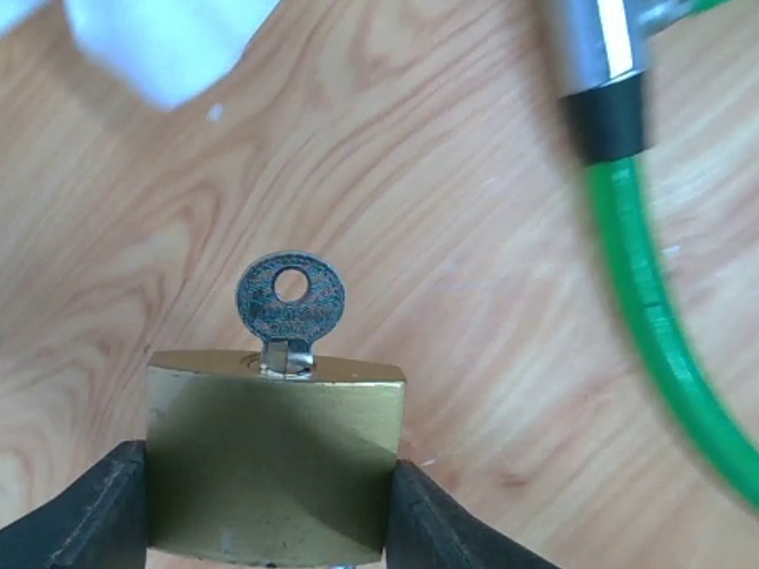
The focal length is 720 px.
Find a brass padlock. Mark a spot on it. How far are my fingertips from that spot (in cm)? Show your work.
Where the fingertips would meet: at (270, 468), depth: about 14.9 cm
Brass padlock: at (273, 420), depth: about 12.8 cm
Ahead = object depth - fingertip depth = 12.8 - 14.9 = -2.1 cm
Right of the fingertips: about 0.1 cm
Down from the fingertips: about -1.1 cm
Straight-line distance = sqrt(ahead^2 + right^2 + down^2) = sqrt((-2.1)^2 + 0.1^2 + (-1.1)^2) = 2.4 cm
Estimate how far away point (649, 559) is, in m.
0.226
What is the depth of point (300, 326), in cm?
13.1
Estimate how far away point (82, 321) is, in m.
0.212
